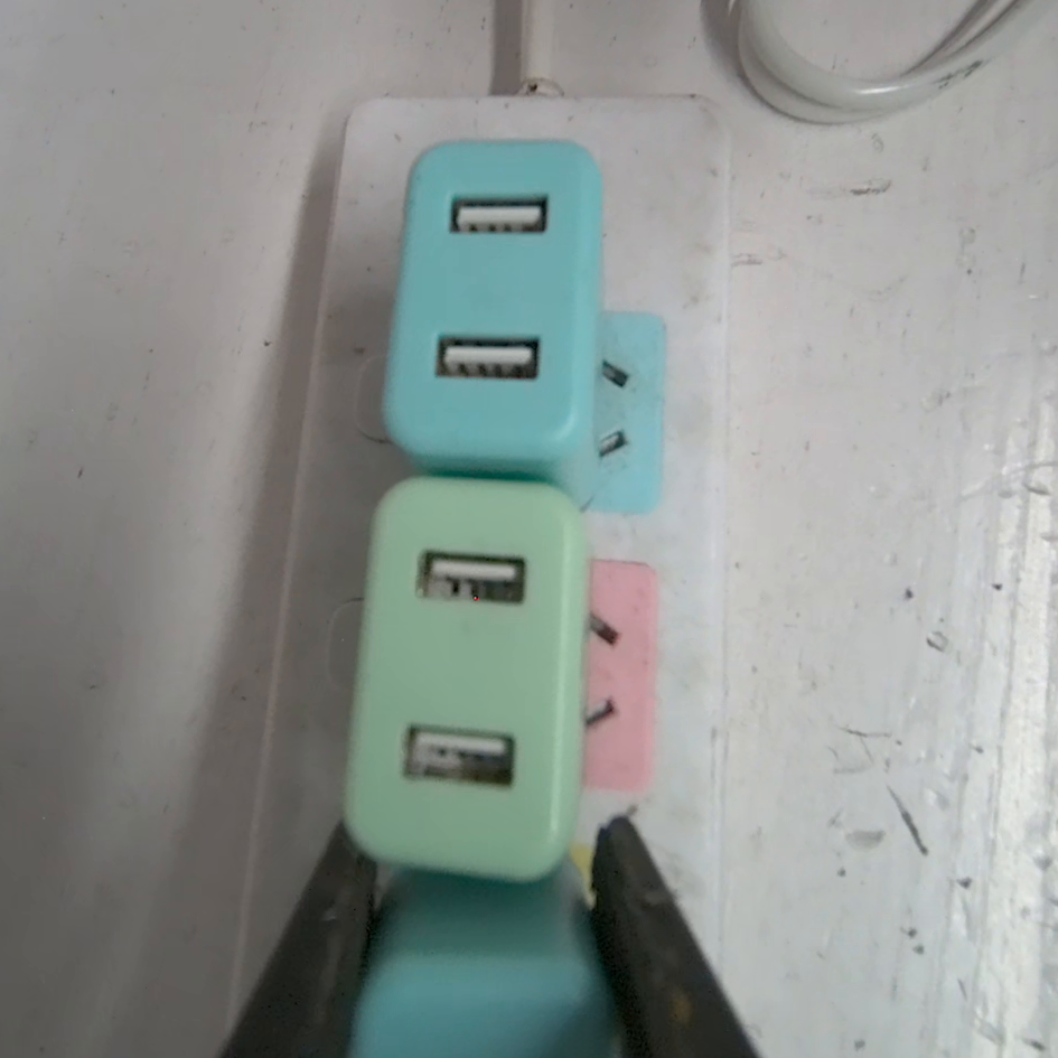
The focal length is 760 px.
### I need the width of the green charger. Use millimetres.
It's about 26 mm across.

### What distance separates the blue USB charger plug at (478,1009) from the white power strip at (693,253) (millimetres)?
Straight line: 113 mm.

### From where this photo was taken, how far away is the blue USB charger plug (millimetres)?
Approximately 71 mm.

